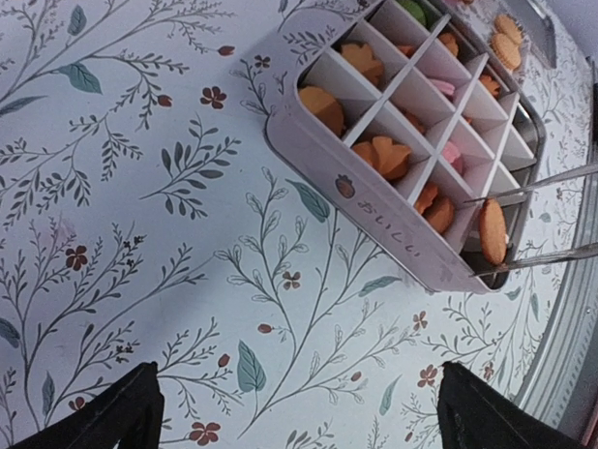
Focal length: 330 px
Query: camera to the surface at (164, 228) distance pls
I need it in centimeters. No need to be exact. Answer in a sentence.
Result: The estimated depth of the surface at (164, 228) from the camera is 18 centimeters.
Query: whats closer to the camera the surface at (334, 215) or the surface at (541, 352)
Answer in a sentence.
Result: Weighing the surface at (334, 215) against the surface at (541, 352) for camera distance, the nearer is the surface at (334, 215).
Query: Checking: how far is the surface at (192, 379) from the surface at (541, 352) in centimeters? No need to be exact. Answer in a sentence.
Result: From the surface at (192, 379) to the surface at (541, 352) it is 34 centimeters.
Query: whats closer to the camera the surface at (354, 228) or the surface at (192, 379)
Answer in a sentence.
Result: Between the surface at (354, 228) and the surface at (192, 379), the one that comes first in depth is the surface at (192, 379).
